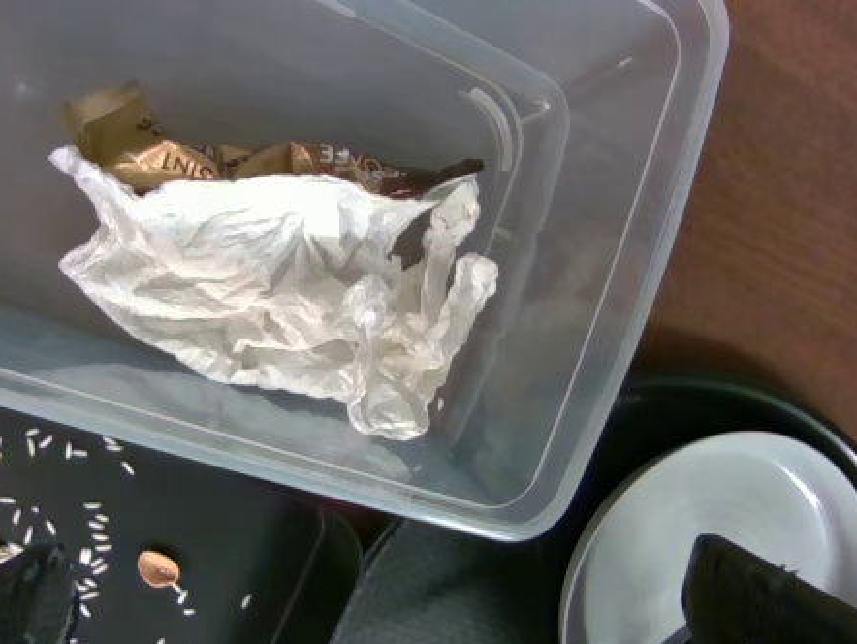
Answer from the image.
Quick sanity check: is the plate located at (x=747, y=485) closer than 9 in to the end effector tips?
no

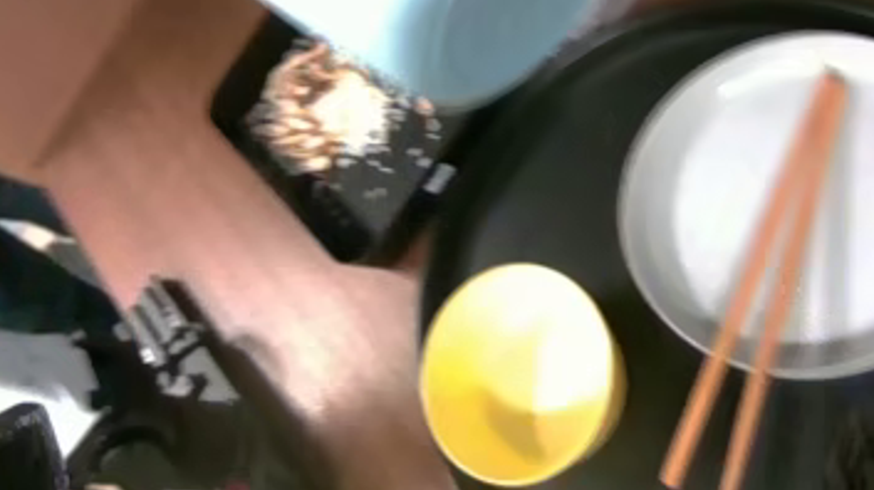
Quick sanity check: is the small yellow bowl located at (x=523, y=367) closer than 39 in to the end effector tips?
yes

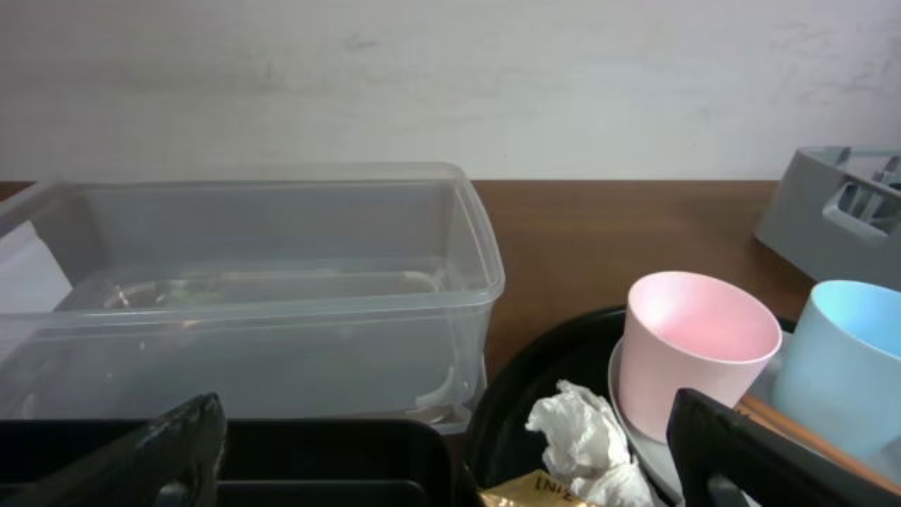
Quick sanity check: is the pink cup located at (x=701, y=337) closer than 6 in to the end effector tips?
no

